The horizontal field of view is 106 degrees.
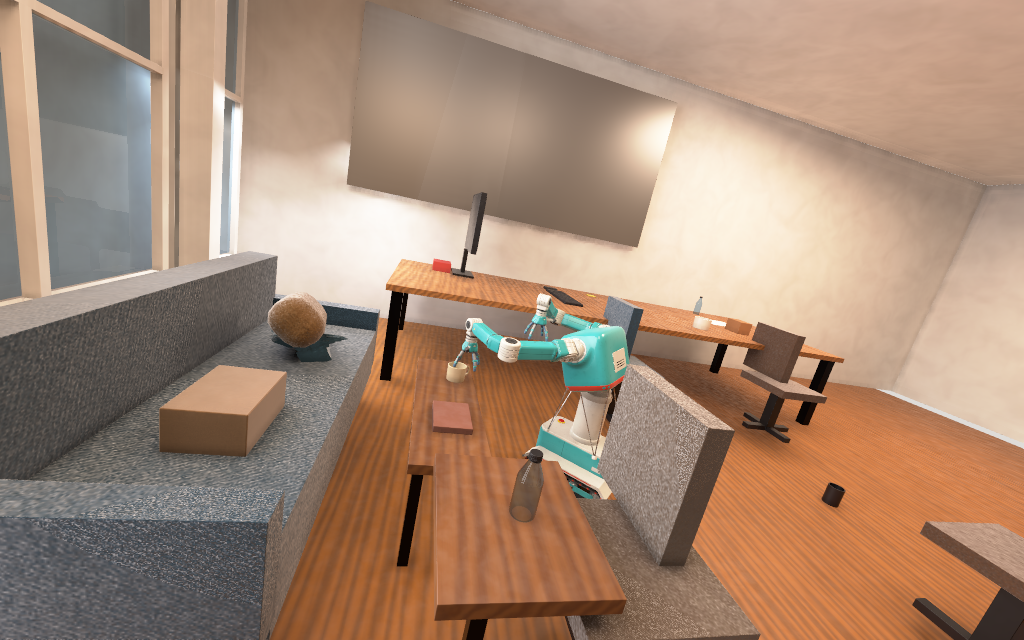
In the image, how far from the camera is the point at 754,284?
5271mm

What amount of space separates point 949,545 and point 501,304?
8.037 feet

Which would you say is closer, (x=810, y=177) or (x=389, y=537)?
(x=389, y=537)

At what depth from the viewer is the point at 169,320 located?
4.488 ft

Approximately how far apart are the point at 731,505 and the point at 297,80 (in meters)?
4.921

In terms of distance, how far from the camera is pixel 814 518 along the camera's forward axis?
7.602 feet

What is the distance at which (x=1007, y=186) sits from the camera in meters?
5.390

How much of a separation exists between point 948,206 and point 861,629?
6.860 metres

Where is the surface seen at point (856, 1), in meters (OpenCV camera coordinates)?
(2.371, -2.192, 2.671)

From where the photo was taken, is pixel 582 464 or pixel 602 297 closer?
pixel 582 464

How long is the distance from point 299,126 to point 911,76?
18.291 ft

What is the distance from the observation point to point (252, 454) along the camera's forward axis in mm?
1167

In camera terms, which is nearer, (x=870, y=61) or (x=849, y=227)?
(x=870, y=61)

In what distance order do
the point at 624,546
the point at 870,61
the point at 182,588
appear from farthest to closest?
the point at 870,61 > the point at 624,546 > the point at 182,588

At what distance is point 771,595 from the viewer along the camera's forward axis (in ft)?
5.510

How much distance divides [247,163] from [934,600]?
18.848 ft

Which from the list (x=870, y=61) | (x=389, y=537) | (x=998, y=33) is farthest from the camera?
(x=870, y=61)

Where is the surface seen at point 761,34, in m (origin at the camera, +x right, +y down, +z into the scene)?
(2.090, -2.392, 3.250)

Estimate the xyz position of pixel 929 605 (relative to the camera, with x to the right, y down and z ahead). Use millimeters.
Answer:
(1804, 1234, 1676)

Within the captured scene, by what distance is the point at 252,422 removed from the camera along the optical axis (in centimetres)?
116.0

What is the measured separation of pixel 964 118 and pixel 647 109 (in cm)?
308.3

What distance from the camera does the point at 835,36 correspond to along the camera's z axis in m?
3.077

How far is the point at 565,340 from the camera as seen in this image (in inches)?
73.91
